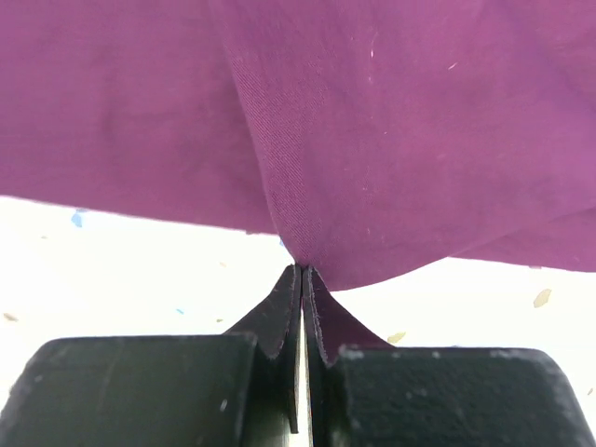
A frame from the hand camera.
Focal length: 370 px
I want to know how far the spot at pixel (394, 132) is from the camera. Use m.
0.196 m.

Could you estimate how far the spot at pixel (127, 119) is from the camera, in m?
Maybe 0.213 m.

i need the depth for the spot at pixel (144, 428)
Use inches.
Somewhere near 1.2 in.

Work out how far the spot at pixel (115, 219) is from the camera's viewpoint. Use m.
Around 0.244 m.

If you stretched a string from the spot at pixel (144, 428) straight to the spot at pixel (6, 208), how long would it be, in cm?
~28.8 cm

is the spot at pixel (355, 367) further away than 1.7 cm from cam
yes

